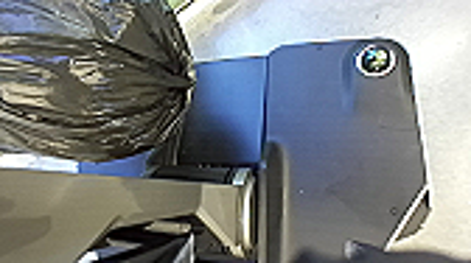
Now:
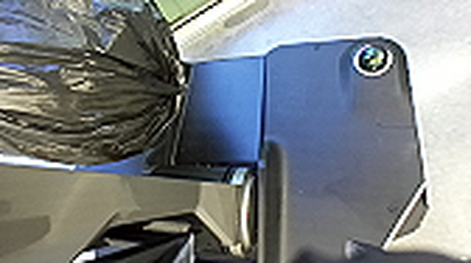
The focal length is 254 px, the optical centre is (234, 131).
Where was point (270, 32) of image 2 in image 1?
[260, 14]
